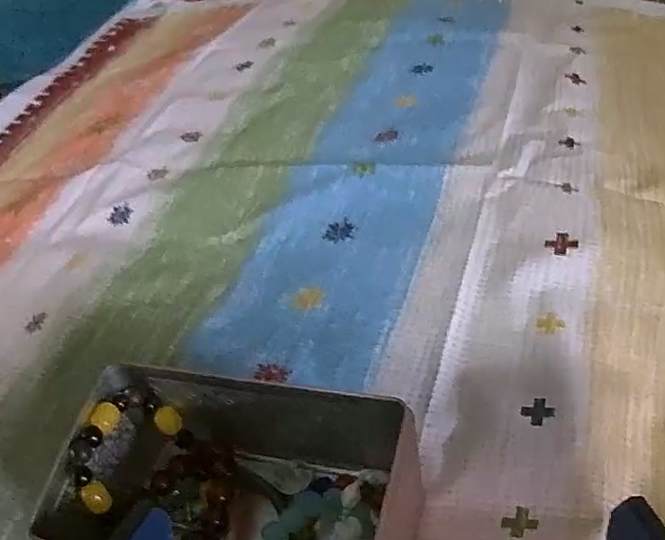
**Question:** Depth to the tin at column 390, row 495, please.
[A] 0.118 m [B] 0.287 m [C] 0.184 m [D] 0.076 m
**Answer:** C

**Question:** From where this photo was taken, how far away is point column 133, row 301?
[A] 0.641 m [B] 0.374 m
**Answer:** B

**Question:** What's the z-distance of point column 35, row 308 from the camera?
[A] 0.189 m [B] 0.390 m
**Answer:** B

**Question:** Can you tell how far point column 56, row 246 is from the camera?
[A] 0.938 m [B] 0.642 m [C] 0.439 m
**Answer:** C

**Question:** Tell me the distance from the viewpoint to point column 558, row 75.
[A] 0.164 m [B] 0.281 m [C] 0.483 m
**Answer:** C

**Question:** Check whether the distance from the camera to point column 8, row 191 exceeds 0.2 m.
[A] Yes [B] No
**Answer:** A

**Question:** From where this photo was taken, how far away is point column 21, row 244?
[A] 0.099 m [B] 0.455 m [C] 0.212 m [D] 0.046 m
**Answer:** B

